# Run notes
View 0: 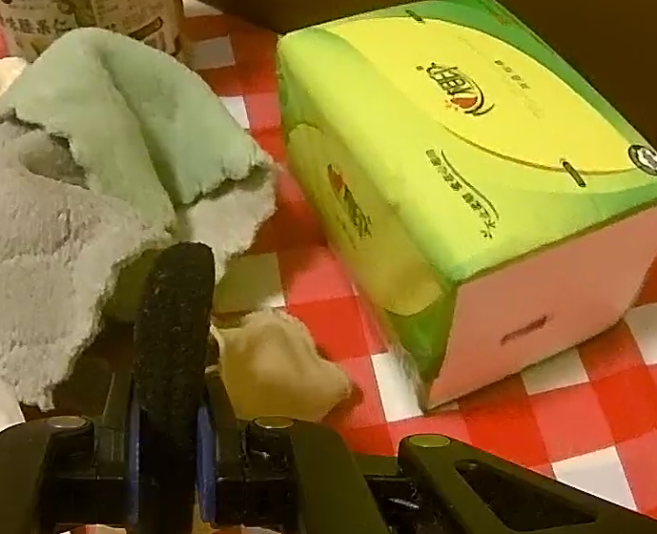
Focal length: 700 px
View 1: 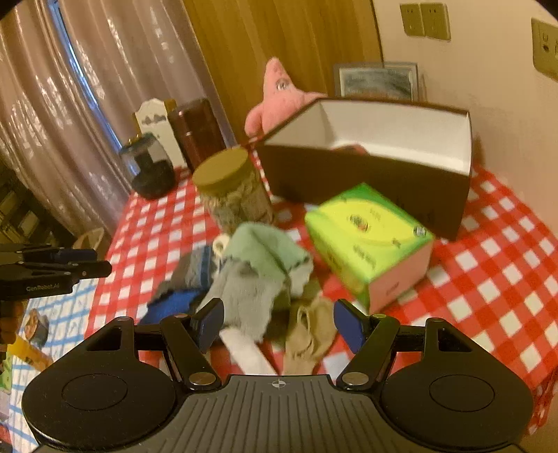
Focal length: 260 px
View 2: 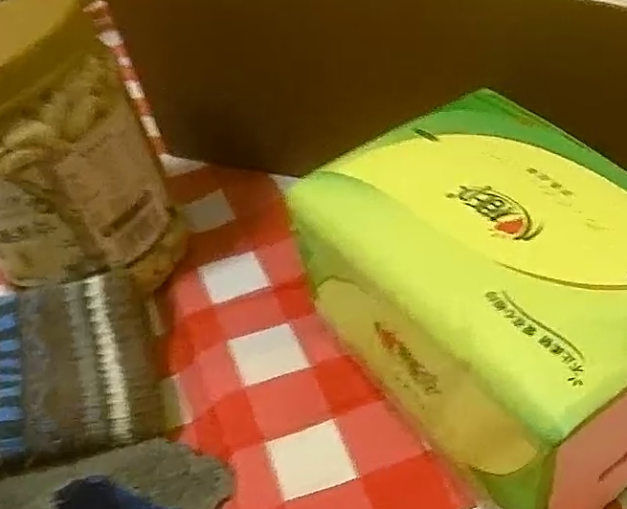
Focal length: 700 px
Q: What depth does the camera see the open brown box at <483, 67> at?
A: Somewhere near 11.1in.
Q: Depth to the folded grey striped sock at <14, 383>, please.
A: Roughly 10.7in.
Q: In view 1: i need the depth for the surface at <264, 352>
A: Around 11.7in.
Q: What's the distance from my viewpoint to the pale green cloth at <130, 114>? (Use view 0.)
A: Around 10.0in.
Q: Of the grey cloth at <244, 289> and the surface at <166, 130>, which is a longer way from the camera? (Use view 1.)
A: The surface at <166, 130> is deeper.
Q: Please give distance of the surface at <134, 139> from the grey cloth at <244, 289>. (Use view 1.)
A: Roughly 21.0in.
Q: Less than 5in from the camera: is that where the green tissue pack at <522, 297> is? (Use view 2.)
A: No
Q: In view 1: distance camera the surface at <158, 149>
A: Maybe 23.9in.
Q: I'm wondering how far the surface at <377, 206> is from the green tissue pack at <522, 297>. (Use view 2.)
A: It comes to 2.3in.
